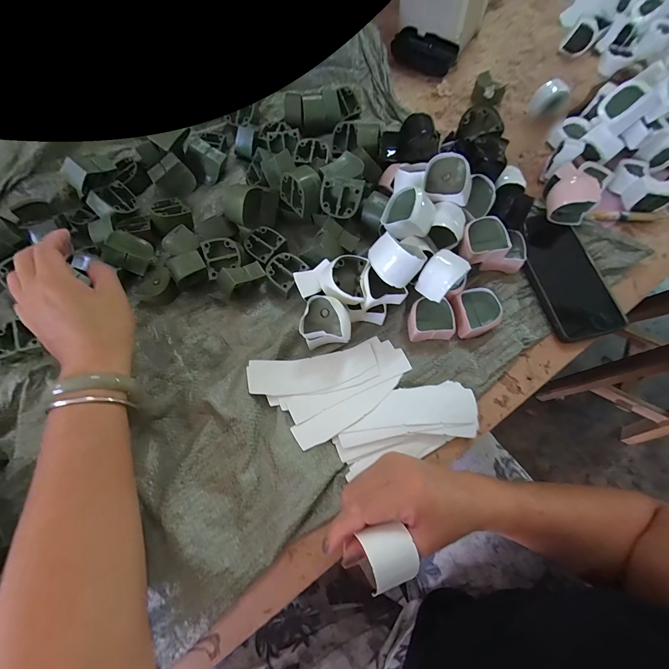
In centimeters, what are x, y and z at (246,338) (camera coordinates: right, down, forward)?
(-9.9, 0.5, 35.3)

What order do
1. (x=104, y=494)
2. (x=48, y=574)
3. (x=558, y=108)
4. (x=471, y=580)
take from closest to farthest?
(x=48, y=574)
(x=104, y=494)
(x=471, y=580)
(x=558, y=108)

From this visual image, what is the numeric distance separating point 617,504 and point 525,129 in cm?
51.9

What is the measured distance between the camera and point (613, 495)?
12.61 inches

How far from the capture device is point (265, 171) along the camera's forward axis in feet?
1.311

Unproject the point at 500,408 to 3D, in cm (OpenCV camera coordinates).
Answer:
(17.4, 7.7, 32.9)

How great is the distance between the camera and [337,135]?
44.3 cm

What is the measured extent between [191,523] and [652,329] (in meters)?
1.413

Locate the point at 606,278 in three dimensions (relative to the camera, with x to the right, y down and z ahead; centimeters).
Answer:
(32.1, -6.6, 37.2)

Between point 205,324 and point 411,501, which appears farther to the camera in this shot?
point 205,324

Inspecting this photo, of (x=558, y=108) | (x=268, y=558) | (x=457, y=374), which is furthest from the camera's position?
(x=558, y=108)

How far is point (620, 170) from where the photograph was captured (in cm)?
41.2

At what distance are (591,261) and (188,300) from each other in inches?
19.16

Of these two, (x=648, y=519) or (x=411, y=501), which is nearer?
(x=411, y=501)

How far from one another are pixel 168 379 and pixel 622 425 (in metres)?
1.227

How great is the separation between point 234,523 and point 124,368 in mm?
173

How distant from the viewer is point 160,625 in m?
0.259

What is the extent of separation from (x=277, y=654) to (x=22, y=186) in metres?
0.657

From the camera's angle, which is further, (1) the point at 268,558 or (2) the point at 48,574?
(1) the point at 268,558

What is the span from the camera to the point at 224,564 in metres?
0.272

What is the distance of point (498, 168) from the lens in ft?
1.136

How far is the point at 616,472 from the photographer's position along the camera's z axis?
934 millimetres

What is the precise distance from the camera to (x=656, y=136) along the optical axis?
407 mm
